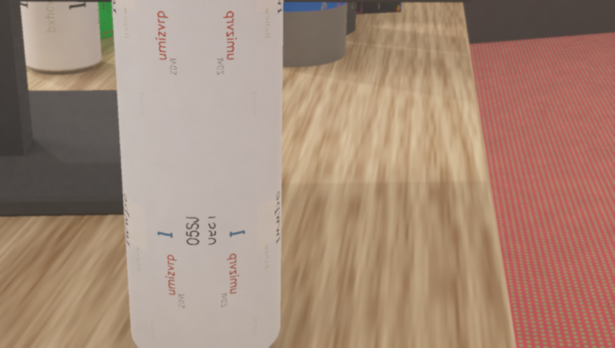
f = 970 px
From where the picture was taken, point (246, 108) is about 12 in away.
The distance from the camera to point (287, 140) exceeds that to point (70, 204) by 4 in.
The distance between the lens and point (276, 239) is 13 in.
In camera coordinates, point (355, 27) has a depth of 31 in.
